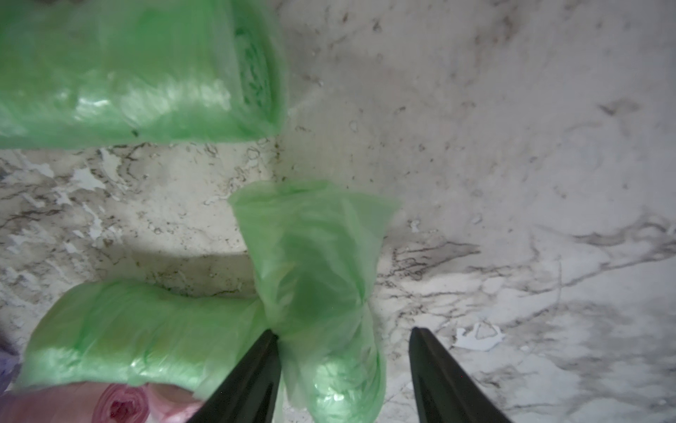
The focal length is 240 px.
How far do I shift left or right to line up with the crinkly green plastic trash-bag roll at pixel [120, 332]? Report lengths in centimeters.
=> 8.9cm left
From the wrist camera's point of view, how high or low is the crinkly green plastic trash-bag roll at pixel [120, 332] relative to the gripper's aim? Report lengths in centimeters.
=> 0.4cm up
